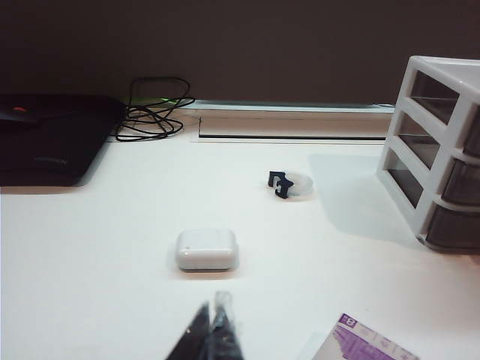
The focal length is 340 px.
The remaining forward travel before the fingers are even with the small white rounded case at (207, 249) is 17 centimeters.
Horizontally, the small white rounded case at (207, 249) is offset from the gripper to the left.
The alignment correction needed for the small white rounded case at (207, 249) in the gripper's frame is 3 centimeters to the left and 12 centimeters down.
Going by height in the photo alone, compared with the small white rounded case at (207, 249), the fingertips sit lower.
